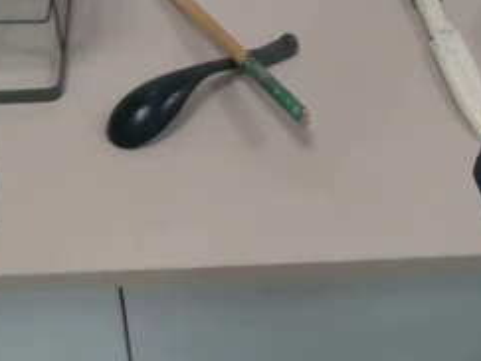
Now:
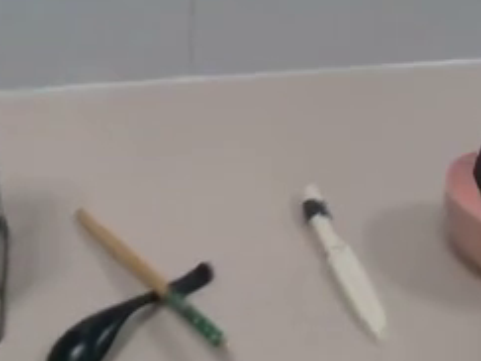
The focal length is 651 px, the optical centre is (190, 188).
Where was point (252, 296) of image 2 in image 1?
[340, 75]
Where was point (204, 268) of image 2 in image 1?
[289, 40]
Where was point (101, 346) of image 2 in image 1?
[169, 110]
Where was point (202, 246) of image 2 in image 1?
[290, 16]
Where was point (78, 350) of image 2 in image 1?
[142, 112]
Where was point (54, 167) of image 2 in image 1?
out of view
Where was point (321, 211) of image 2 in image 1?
out of view
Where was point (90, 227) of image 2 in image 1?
out of view
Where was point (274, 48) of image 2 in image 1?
out of view
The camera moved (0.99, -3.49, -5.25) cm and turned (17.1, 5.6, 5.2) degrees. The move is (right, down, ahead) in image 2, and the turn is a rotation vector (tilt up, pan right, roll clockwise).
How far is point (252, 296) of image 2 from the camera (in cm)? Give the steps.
Same point in image 1: (340, 75)
Lens distortion: small
Without the rotation = (340, 75) rotated by (-17.1, -5.6, -5.2) degrees = (271, 261)
Shift in y = 261 − 296 = -35 px
Pixels from centre = 261 − 188 = 73 px
Depth = (focal length × move down − pixels from centre × move ahead) / shift = (651 × (-3.49) − 73 × (-5.25)) / (-35) = (-2271.99 − (-383.25)) / (-35) = -1888.74 / (-35) = 54.0 cm
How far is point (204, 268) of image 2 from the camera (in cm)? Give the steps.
Same point in image 1: (289, 40)
Lens distortion: small
Without the rotation = (289, 40) rotated by (-17.1, -5.6, -5.2) degrees = (218, 232)
Shift in y = 232 − 268 = -36 px
Pixels from centre = 232 − 188 = 44 px
Depth = (focal length × move down − pixels from centre × move ahead) / shift = (651 × (-3.49) − 44 × (-5.25)) / (-36) = (-2271.99 − (-231)) / (-36) = -2040.99 / (-36) = 56.7 cm
